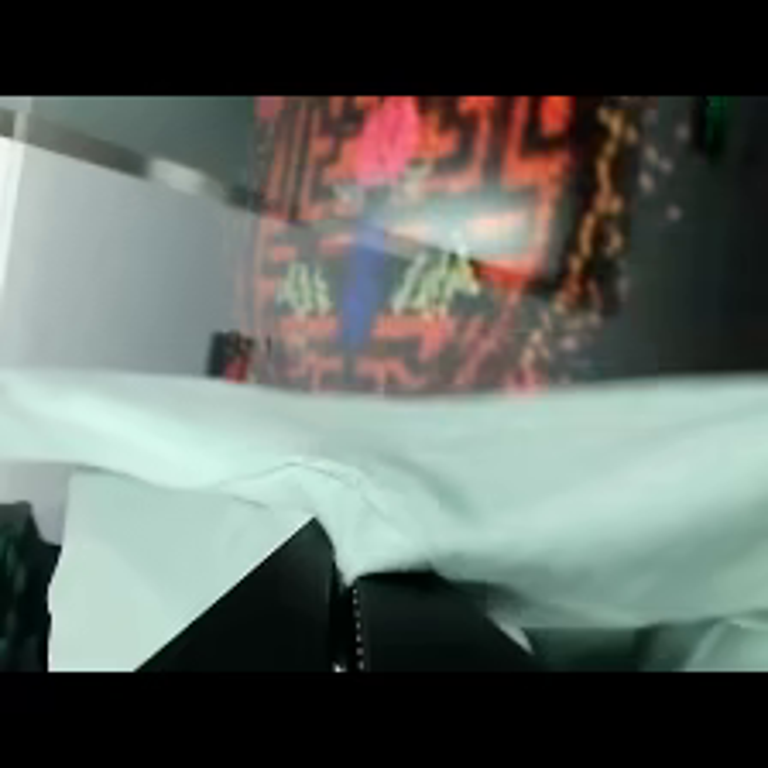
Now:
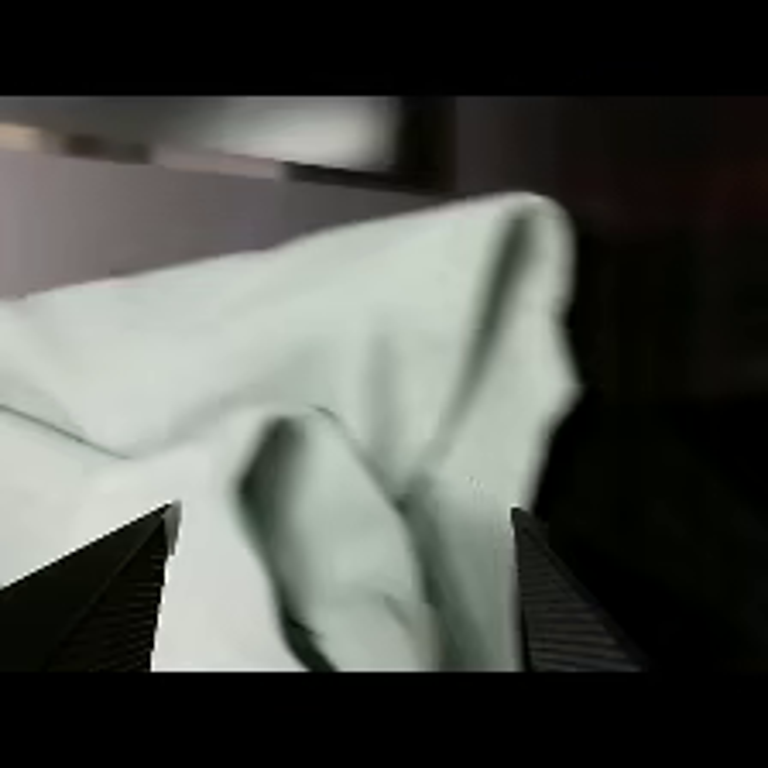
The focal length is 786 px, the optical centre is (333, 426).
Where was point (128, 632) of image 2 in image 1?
on the gripper
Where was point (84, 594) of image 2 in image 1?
on the gripper
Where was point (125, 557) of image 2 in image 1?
on the gripper
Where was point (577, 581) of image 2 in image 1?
on the gripper
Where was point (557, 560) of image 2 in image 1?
on the gripper
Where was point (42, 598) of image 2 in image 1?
on the gripper
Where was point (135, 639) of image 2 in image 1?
on the gripper
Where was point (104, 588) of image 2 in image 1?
on the gripper
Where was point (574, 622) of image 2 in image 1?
on the gripper
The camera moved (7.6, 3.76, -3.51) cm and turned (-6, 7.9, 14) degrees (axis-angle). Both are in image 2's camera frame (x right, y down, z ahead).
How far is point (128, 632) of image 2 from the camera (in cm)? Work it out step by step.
Match in image 1: it moves with the camera, so can't triangulate
Depth ≈ 16.5 cm
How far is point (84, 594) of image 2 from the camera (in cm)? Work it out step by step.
Match in image 1: it moves with the camera, so can't triangulate
Depth ≈ 14.5 cm
